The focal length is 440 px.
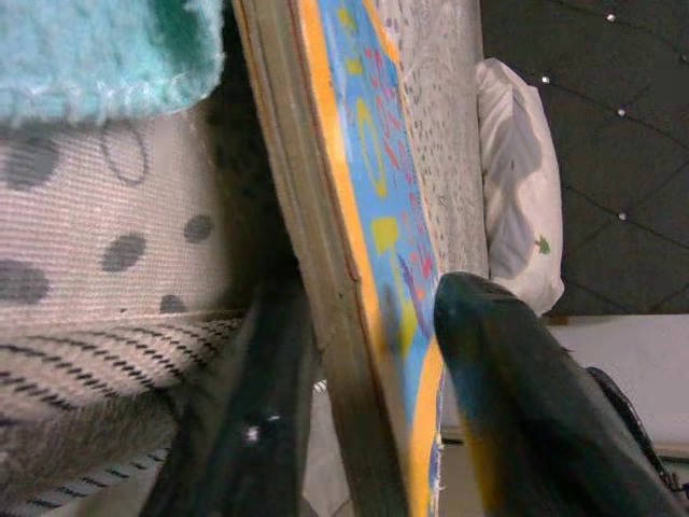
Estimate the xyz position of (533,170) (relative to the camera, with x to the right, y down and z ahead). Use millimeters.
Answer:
(440, -206, 1058)

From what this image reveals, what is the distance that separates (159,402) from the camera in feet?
0.25

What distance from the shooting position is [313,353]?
0.260 feet

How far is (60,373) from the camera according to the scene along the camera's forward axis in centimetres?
6.0

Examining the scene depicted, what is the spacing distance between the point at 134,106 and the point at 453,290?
0.07 meters

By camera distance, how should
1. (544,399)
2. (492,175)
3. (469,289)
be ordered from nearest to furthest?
(544,399) < (469,289) < (492,175)

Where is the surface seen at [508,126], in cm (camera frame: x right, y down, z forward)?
(37.3, -30.6, 103.7)

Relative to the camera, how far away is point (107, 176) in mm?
68

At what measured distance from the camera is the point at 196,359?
0.08 m

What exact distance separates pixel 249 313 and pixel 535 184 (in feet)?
3.59

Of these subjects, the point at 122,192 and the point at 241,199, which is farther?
the point at 241,199

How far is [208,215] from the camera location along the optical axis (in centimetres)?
8.9

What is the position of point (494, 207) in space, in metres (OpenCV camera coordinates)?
(0.338, -0.114, 1.030)

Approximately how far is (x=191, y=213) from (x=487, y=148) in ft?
3.42

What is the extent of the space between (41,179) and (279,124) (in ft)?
0.13

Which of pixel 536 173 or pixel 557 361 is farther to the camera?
pixel 536 173

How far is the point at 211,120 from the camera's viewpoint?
8.8cm

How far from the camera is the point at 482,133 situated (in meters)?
1.04

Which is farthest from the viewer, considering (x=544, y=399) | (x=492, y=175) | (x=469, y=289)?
(x=492, y=175)

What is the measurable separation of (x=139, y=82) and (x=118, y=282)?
0.03 metres

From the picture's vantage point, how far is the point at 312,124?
0.267 ft

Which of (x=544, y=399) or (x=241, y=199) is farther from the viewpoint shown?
(x=241, y=199)

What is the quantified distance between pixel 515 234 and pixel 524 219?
1.79 inches
